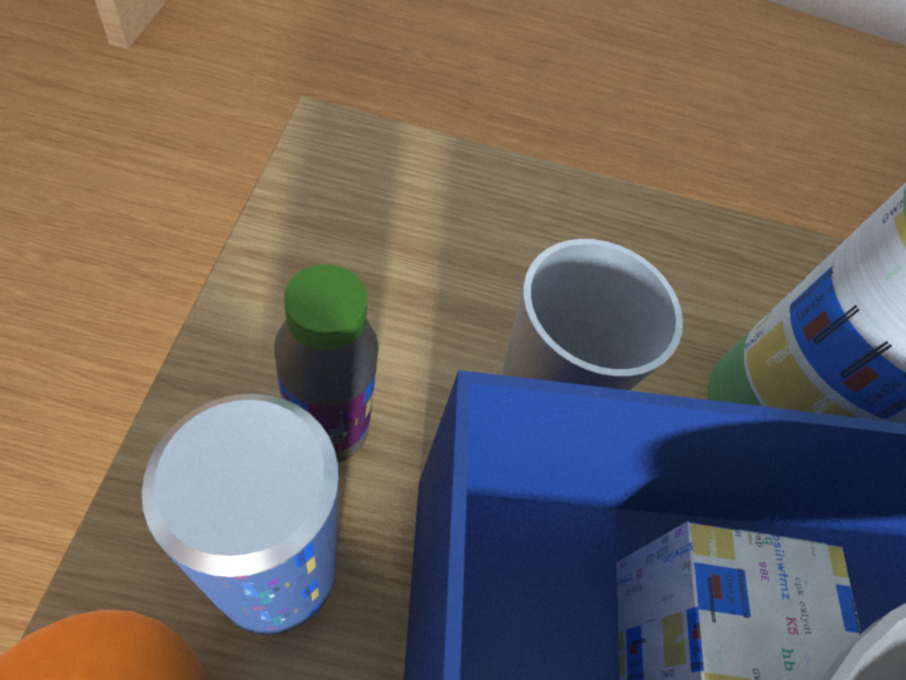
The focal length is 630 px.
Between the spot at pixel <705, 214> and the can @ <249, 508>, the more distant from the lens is the spot at pixel <705, 214>.
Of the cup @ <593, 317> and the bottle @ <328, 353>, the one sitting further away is the cup.
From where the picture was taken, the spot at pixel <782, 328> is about 31.5 cm away.
